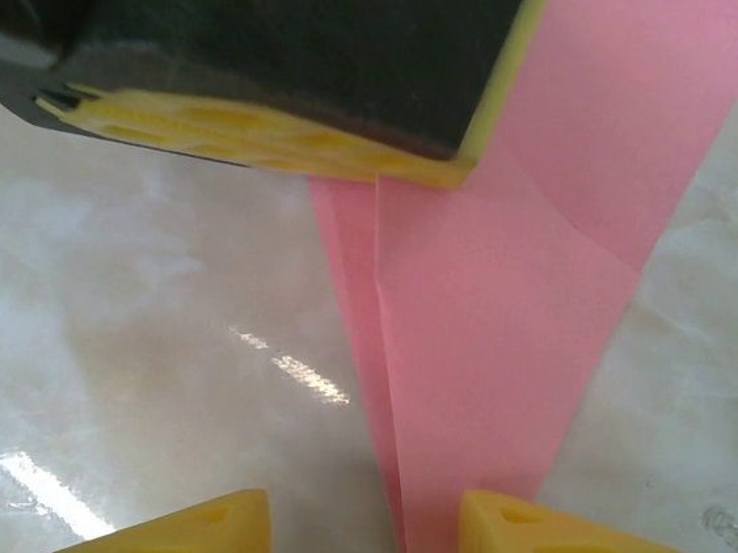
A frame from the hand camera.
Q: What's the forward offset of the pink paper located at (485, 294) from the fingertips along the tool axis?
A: 0.038 m
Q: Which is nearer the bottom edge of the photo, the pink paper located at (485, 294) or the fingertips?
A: the fingertips
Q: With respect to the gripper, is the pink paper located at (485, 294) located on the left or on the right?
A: right
